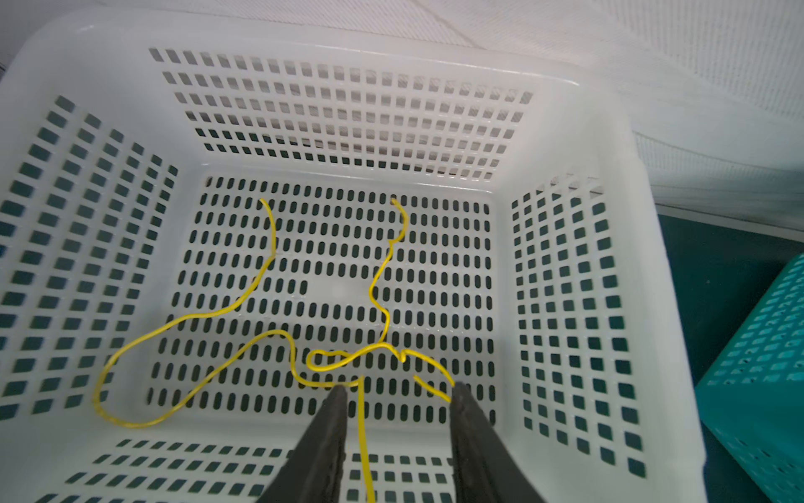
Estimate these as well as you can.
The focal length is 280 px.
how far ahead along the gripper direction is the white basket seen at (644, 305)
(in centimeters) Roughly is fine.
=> 5 cm in the pointing direction.
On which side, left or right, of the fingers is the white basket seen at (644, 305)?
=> I'd say right.
